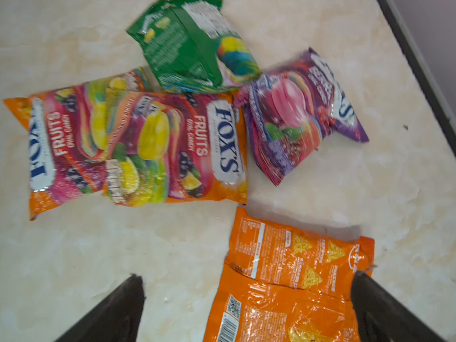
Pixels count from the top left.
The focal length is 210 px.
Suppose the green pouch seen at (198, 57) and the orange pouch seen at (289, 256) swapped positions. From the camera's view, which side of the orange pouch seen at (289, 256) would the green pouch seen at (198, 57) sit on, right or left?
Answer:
Right.
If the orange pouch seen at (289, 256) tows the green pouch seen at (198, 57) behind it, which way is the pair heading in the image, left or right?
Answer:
Right.
